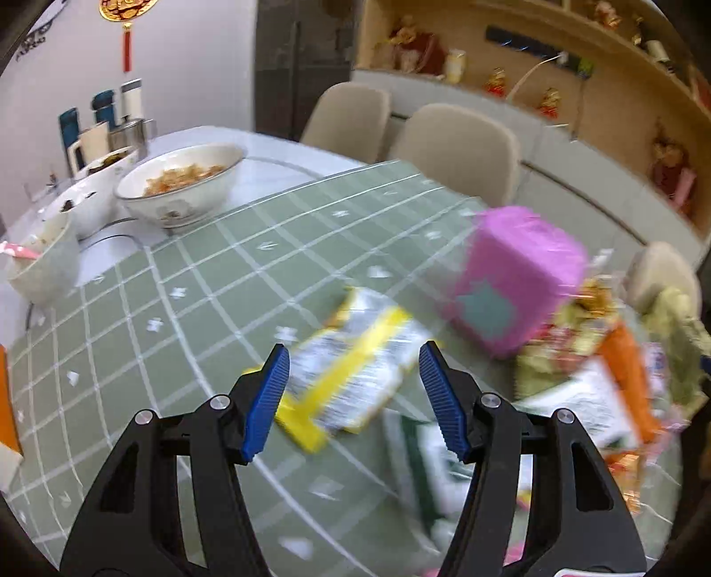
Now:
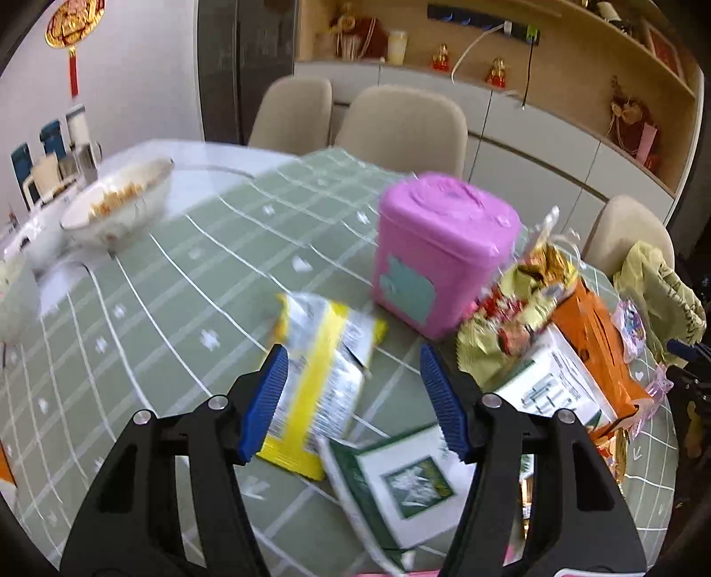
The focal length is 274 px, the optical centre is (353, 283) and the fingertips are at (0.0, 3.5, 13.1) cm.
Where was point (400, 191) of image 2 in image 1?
[494, 219]
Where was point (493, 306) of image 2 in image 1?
[552, 332]
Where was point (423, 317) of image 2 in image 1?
[495, 337]
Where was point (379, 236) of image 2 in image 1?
[471, 258]
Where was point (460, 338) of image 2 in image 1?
[523, 358]
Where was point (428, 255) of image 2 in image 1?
[515, 282]
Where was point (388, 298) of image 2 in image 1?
[463, 317]
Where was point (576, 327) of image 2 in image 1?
[613, 359]
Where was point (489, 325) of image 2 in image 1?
[546, 348]
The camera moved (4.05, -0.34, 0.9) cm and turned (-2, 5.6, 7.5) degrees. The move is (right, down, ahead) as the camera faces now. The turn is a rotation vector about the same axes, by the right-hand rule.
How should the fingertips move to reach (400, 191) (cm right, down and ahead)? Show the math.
Same point in image 1: (494, 219)
Lens distortion: too large to triangulate
Estimated depth ≈ 15.5 cm
Right of the camera ≈ 2.8 cm
Down from the camera ≈ -5.5 cm
Offset = (right, down, depth) − fingertips = (2.8, -5.5, 15.5) − (0.0, 3.5, 13.1) = (2.8, -9.0, 2.4) cm
Is that point where the fingertips would close? no
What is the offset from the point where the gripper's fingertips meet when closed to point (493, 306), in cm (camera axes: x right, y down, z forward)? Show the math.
Same point in image 1: (552, 332)
Lens distortion: too large to triangulate
Estimated depth ≈ 17.1 cm
Right of the camera ≈ 9.7 cm
Down from the camera ≈ 1.6 cm
Offset = (right, down, depth) − fingertips = (9.7, 1.6, 17.1) − (0.0, 3.5, 13.1) = (9.7, -1.9, 4.0) cm
Is that point where the fingertips would close? no
